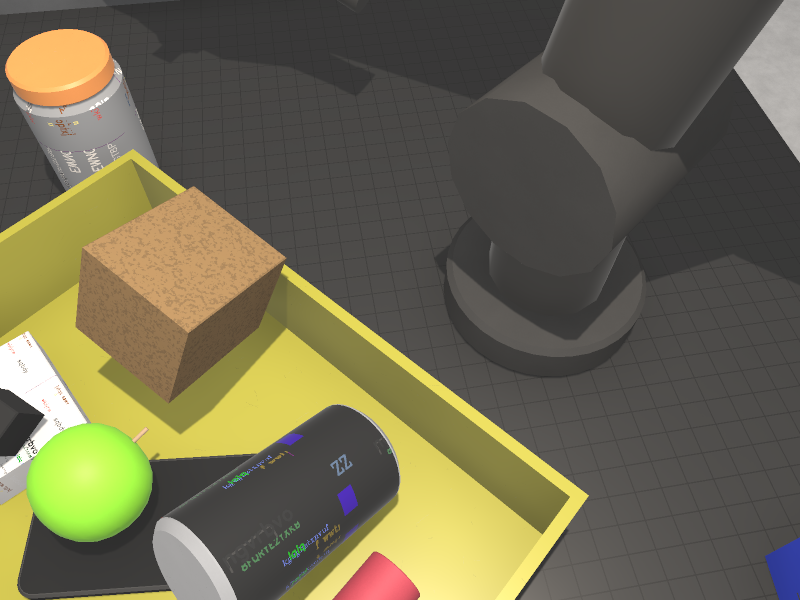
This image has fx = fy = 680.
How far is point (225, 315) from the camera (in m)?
0.371
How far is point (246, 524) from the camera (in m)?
0.317
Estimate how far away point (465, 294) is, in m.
0.467
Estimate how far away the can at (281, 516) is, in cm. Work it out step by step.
Physical size ≈ 13.2 cm
Endpoints: (171, 590), (390, 444)
Size in pixels = √((390 − 171)² + (590 − 444)²) = 263 px
Distance from the camera = focal length × physical size ÷ size in pixels = 680 × 13.2 ÷ 263 = 34.1 cm
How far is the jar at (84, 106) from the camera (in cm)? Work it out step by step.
Physical size ≈ 7.0 cm
Endpoints: (30, 127), (128, 89)
Size in pixels = √((128 − 30)² + (127 − 89)²) = 105 px
Distance from the camera = focal length × physical size ÷ size in pixels = 680 × 7.0 ÷ 105 = 45.3 cm
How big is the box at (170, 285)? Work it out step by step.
Physical size ≈ 10.6 cm
Endpoints: (112, 357), (230, 214)
Size in pixels = √((230 − 112)² + (357 − 214)²) = 185 px
